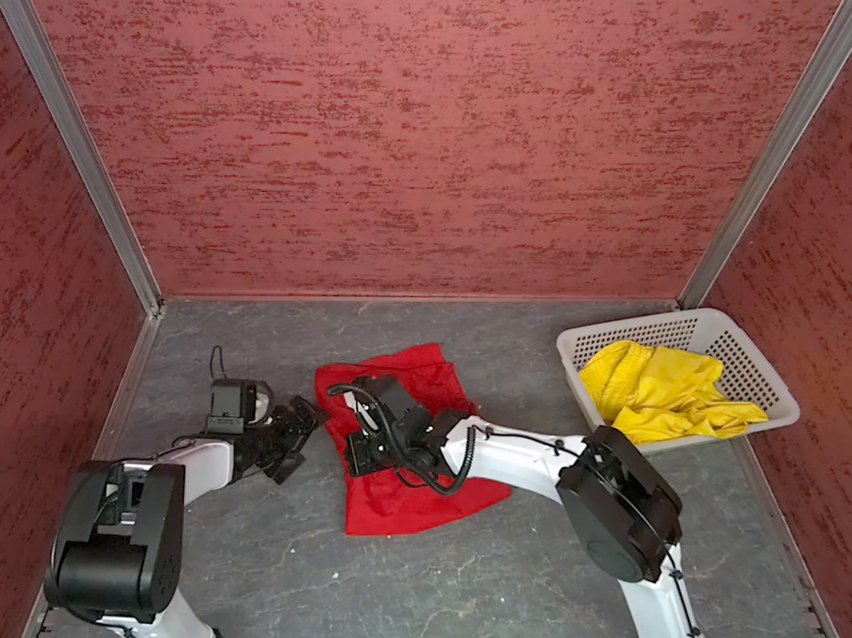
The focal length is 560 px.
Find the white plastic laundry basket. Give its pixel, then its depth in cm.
(745, 372), 103.8 cm
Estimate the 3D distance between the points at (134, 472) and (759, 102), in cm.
108.2
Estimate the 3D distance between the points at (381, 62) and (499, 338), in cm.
57.1
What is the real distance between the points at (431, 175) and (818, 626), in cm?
95.2
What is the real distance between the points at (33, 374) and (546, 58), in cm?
92.9
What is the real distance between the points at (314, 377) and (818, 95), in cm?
97.4
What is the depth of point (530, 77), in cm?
89.0
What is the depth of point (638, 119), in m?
0.953
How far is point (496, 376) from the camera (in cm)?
111.3
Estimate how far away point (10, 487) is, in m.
0.818
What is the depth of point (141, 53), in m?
0.870
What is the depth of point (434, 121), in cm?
94.6
